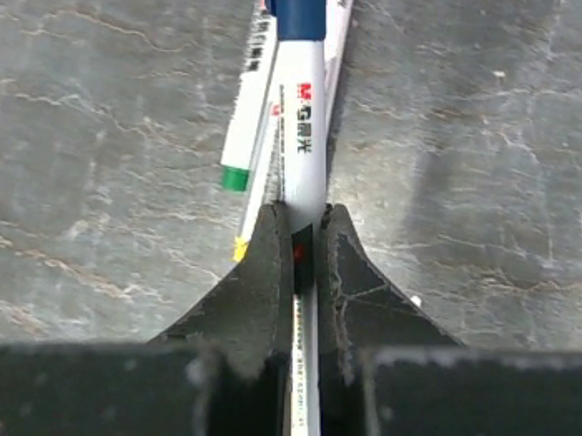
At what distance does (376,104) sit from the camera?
0.203 meters

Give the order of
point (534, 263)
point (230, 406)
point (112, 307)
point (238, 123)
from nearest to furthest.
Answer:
point (230, 406) → point (534, 263) → point (238, 123) → point (112, 307)

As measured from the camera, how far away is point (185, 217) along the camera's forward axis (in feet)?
0.748

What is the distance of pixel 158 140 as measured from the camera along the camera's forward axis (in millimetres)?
232

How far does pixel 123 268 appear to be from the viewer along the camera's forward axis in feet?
0.779

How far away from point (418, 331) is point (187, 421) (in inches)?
2.11

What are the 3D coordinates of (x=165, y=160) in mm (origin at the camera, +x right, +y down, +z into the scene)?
(-44, -21, 231)

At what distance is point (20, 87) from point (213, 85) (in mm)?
87

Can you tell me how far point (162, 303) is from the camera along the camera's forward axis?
0.760ft

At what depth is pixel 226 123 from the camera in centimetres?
22.2

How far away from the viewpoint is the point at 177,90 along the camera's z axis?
230mm

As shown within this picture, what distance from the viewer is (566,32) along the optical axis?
181mm

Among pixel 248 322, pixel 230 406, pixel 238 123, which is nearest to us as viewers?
pixel 230 406

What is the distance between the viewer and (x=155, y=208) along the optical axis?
0.764 feet

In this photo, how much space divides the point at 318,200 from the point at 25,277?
0.158 meters

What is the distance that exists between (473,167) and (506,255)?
0.027m

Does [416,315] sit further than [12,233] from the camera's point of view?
No

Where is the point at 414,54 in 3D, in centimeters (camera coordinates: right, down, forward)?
(3.9, -5.1, 19.8)

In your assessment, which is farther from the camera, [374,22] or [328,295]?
[374,22]

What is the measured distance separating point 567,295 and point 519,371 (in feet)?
0.532

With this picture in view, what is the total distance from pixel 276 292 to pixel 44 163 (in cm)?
18.4

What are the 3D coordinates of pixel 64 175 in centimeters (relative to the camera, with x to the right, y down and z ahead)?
(-8.6, -1.6, 24.8)

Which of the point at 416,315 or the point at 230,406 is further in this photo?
the point at 416,315
